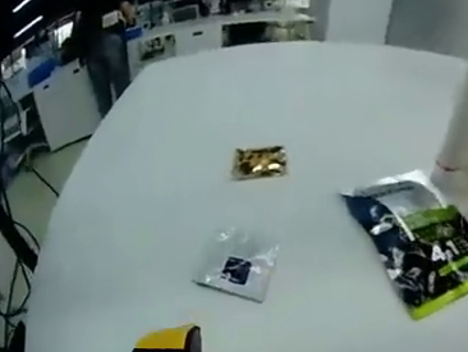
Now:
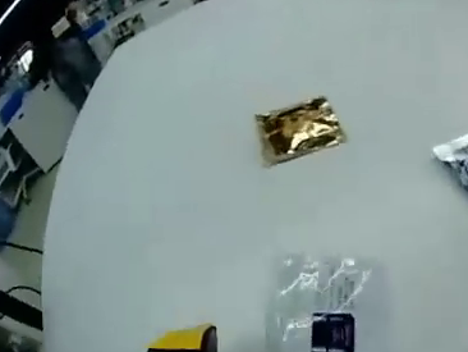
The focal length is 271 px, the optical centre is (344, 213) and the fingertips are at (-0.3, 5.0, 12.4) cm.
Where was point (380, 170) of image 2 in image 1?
[301, 195]
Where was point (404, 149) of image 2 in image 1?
[322, 185]
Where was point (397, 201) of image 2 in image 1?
[304, 213]
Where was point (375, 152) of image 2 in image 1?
[302, 185]
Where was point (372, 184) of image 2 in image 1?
[292, 202]
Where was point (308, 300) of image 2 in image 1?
[230, 250]
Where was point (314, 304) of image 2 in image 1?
[232, 253]
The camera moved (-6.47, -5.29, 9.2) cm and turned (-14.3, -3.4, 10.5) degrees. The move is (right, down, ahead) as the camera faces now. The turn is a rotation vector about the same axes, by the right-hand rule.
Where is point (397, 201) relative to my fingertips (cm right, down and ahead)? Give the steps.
Match in image 1: (304, 213)
Lens distortion: small
With the camera's turn undone = (304, 213) rotated by (14.3, 3.4, -10.5) degrees = (314, 151)
Disparity in x = 314 - 397 = -83 px
Pixels from centre = 314 - 344 = -30 px
Depth = (focal length * move right - pixels from centre * move ahead) / disparity = (271 * (-6.47) - (-30) * 9.2) / (-83) = (-1753.37 - (-276)) / (-83) = -1477.37 / (-83) = 17.8 cm
Right of the camera = (x - centre x) * depth / focal length = (397 - 344) * 17.8 / 271 = 3.5 cm
Down from the camera = (y - centre y) * depth / focal length = (201 - 213) * 17.8 / 271 = -0.8 cm
Offset = (right, down, depth) - fingertips = (3.5, -0.8, 17.8) - (-0.3, 5.0, 12.4) = (3.8, -5.8, 5.4) cm
Between the fingers? no
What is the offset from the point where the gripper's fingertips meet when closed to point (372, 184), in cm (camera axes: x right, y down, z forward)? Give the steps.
Match in image 1: (292, 202)
Lens distortion: small
With the camera's turn undone = (292, 202) rotated by (14.3, 3.4, -10.5) degrees = (299, 142)
Disparity in x = 299 - 372 = -73 px
Pixels from centre = 299 - 344 = -45 px
Depth = (focal length * move right - pixels from centre * move ahead) / disparity = (271 * (-6.47) - (-45) * 9.2) / (-73) = (-1753.37 - (-414)) / (-73) = -1339.37 / (-73) = 18.3 cm
Right of the camera = (x - centre x) * depth / focal length = (372 - 344) * 18.3 / 271 = 1.9 cm
Down from the camera = (y - centre y) * depth / focal length = (184 - 213) * 18.3 / 271 = -2.0 cm
Offset = (right, down, depth) - fingertips = (1.9, -2.0, 18.3) - (-0.3, 5.0, 12.4) = (2.2, -7.0, 5.9) cm
Between the fingers? no
